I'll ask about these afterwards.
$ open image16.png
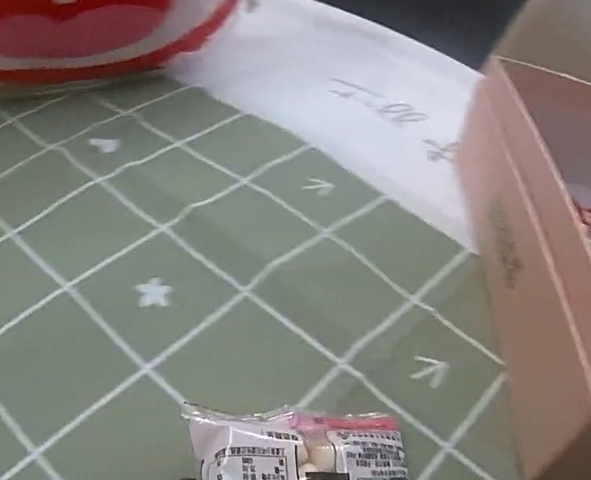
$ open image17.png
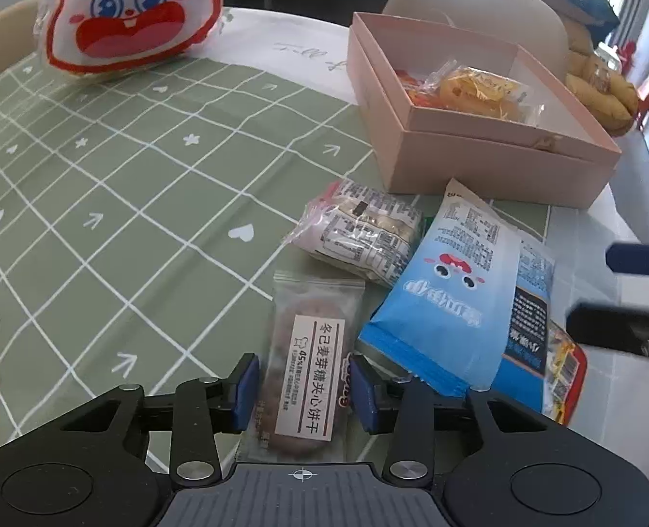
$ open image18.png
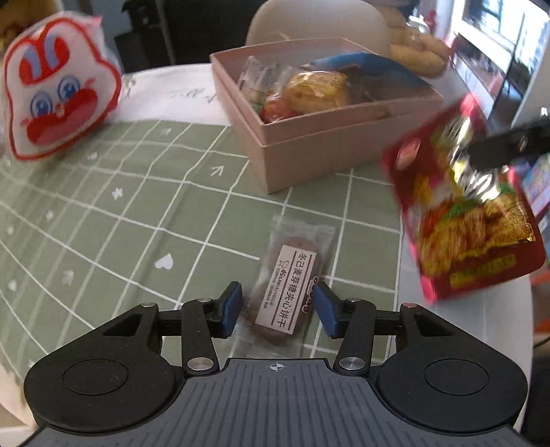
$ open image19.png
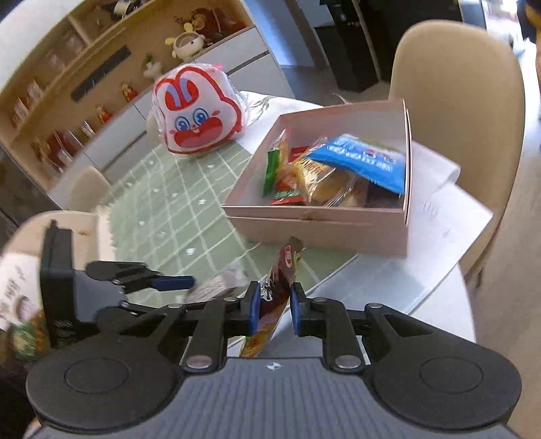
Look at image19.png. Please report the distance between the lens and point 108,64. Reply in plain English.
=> 1.096 meters from the camera.
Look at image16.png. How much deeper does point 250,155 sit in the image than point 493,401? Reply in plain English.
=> About 0.094 meters.
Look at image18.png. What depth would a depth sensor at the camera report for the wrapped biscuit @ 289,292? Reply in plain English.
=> It's 0.164 meters away.
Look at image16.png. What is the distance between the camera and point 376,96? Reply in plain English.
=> Around 0.361 meters.
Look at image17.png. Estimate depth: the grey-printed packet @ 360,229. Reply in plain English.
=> Estimated at 0.193 meters.
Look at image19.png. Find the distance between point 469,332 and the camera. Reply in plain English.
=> Looks like 0.153 meters.
